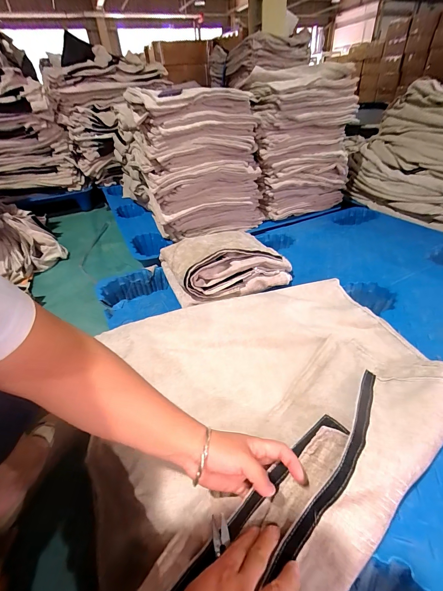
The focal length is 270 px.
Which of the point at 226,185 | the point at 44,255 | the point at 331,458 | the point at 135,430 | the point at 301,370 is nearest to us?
the point at 135,430

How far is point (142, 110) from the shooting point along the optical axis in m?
0.868

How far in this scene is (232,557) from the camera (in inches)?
11.76

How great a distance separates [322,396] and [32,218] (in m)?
1.554

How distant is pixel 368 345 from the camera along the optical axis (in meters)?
0.586

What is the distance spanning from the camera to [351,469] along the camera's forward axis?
0.339 metres

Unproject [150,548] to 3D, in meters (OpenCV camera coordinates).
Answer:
(-0.091, 0.322, 0.347)

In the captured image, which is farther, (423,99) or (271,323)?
(423,99)

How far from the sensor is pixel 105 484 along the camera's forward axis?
43.0 centimetres

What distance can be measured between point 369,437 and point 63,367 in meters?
0.398

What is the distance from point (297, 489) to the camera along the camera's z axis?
360 millimetres

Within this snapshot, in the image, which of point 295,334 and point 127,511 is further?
point 295,334

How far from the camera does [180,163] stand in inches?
36.76

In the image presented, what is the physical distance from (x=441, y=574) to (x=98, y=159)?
2.071 m

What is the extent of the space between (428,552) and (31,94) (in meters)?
2.178

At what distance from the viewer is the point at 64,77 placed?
1.830 metres

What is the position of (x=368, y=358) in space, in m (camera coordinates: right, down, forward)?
(0.299, 0.128, 0.556)

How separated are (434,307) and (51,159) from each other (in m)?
2.018

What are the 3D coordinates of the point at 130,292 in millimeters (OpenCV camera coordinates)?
(-307, -9, 922)

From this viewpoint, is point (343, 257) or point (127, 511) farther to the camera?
point (343, 257)

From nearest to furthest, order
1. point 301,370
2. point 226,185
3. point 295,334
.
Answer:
point 301,370 → point 295,334 → point 226,185

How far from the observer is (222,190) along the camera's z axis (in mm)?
1032

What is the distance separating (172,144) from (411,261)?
2.832 feet
